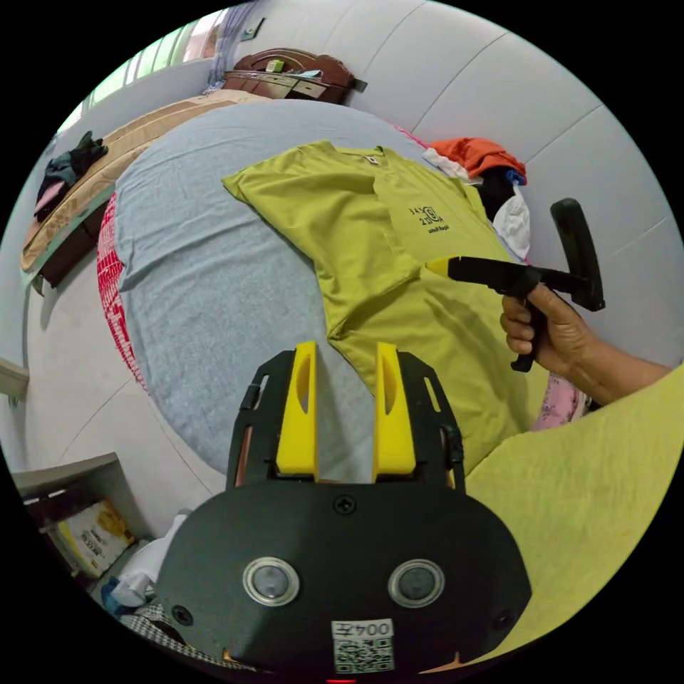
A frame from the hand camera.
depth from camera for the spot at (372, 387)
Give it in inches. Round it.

7 inches.

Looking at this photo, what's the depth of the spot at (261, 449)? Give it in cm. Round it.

6 centimetres.

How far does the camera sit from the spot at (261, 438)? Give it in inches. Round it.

3 inches.

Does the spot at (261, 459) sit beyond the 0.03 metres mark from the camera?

Yep.

